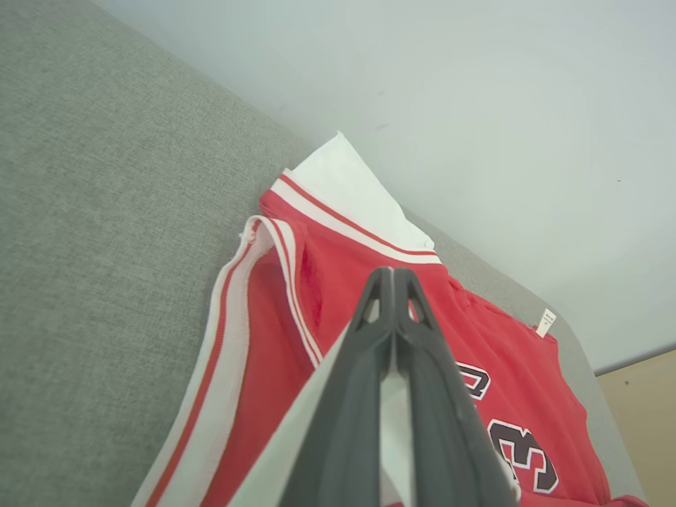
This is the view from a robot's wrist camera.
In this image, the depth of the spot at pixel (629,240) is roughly 0.65 m.
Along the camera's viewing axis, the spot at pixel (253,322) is 0.17 m out.
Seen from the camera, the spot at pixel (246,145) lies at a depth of 0.26 m.
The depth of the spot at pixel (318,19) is 0.41 m.
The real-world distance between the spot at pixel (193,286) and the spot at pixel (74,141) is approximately 0.09 m.
